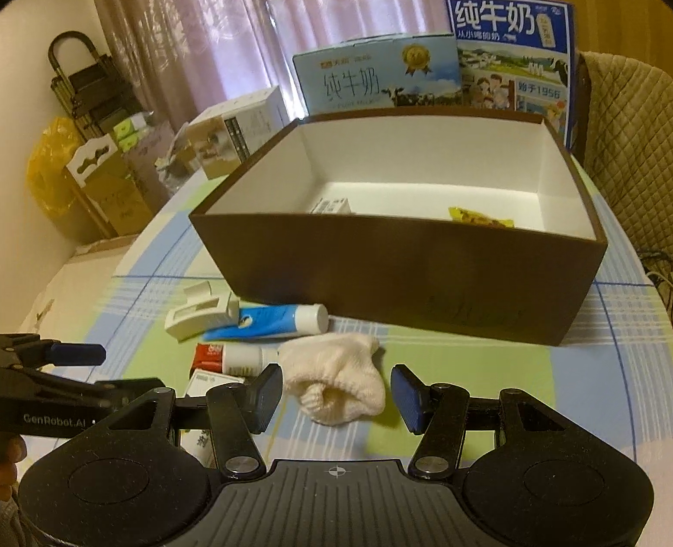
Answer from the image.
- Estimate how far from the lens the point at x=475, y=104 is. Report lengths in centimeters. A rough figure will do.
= 51
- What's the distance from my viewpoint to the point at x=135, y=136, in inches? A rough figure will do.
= 47
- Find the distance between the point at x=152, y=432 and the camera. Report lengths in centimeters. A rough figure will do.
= 6
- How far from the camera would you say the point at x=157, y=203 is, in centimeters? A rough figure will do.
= 116
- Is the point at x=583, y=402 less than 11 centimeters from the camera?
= No.
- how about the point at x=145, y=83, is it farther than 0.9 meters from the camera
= Yes.
